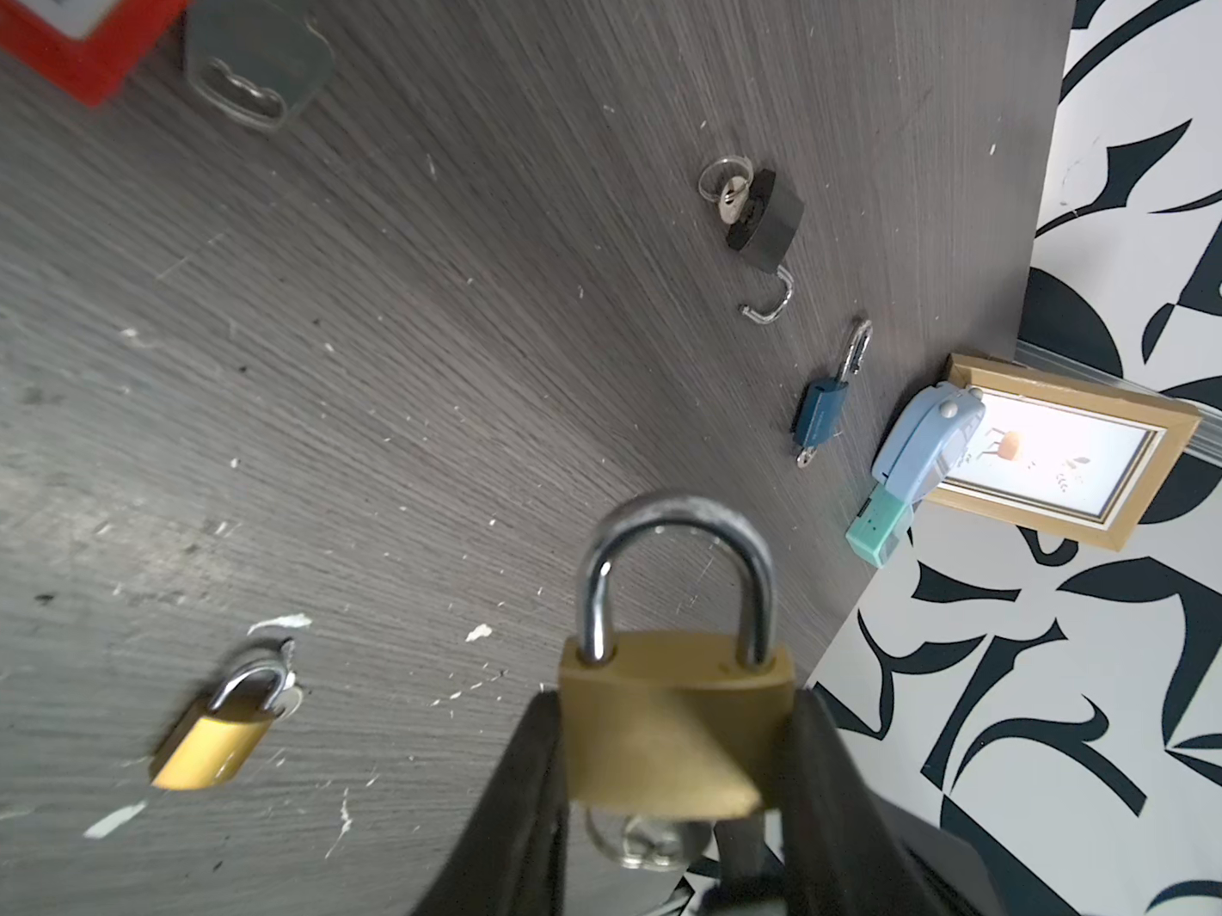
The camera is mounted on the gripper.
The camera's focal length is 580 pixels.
[request] Does the blue padlock at column 828, row 390 have to shift right or left so it's in the horizontal middle of the photo?
[reply] Left
[request] Is the width of the brass padlock at column 673, row 703 over 70mm? Answer yes or no.
[reply] No
[request] Which 3D move takes the blue padlock at column 828, row 390 to the brass padlock at column 673, row 703, stated as camera left/right, up/down and forward/back distances?
[reply] Left 94mm / down 46mm / back 258mm
